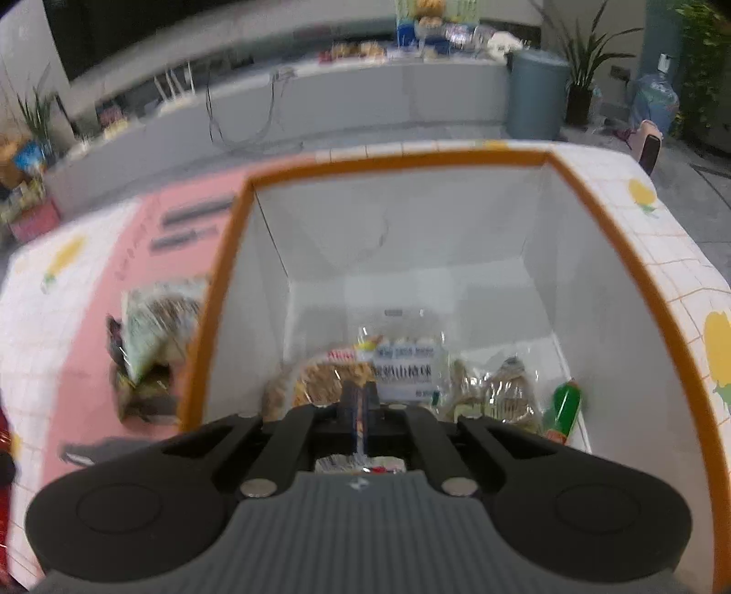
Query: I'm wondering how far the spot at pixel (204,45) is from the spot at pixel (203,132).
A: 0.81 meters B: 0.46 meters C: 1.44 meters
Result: B
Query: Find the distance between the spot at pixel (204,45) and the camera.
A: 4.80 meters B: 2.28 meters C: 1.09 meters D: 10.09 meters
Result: C
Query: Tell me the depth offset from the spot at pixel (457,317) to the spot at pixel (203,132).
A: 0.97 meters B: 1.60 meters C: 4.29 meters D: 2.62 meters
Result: A
